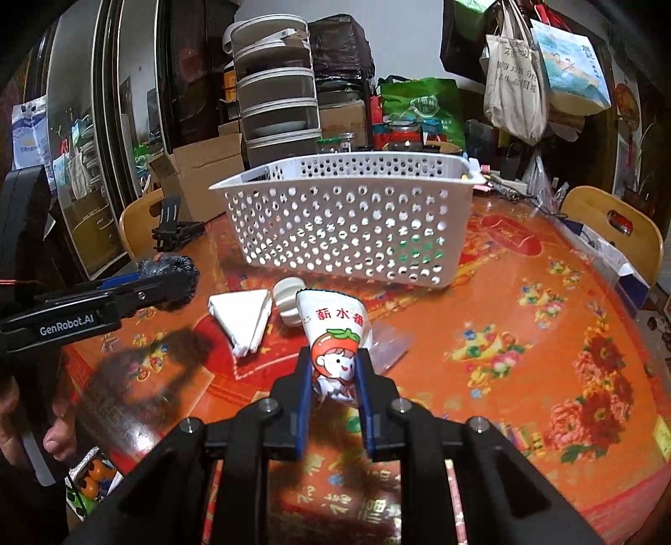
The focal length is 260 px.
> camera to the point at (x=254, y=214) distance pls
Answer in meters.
0.275 meters
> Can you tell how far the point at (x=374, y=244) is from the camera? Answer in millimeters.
243 millimeters
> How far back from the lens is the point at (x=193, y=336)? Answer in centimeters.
24.9 centimeters
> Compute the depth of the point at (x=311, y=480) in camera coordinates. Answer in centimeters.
12.9 centimeters
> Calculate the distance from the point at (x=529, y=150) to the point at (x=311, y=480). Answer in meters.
1.111 meters
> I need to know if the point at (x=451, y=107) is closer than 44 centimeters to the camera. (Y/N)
N
